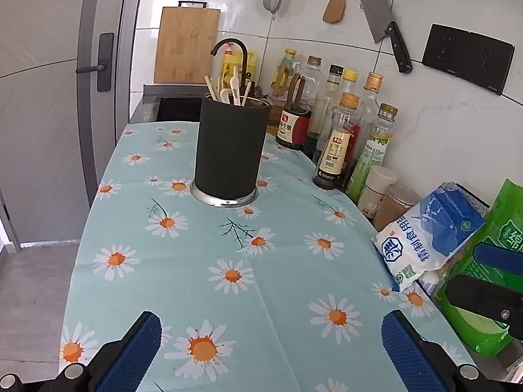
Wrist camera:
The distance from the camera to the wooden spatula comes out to 55.3 centimetres.
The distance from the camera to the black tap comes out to 94.5 centimetres.
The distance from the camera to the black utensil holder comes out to 38.8 centimetres.
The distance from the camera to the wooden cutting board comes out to 92.9 centimetres.
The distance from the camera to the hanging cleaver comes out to 41.7 centimetres.
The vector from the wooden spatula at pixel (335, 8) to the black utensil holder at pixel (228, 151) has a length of 58.2 centimetres.
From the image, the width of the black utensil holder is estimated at 10.0 centimetres.
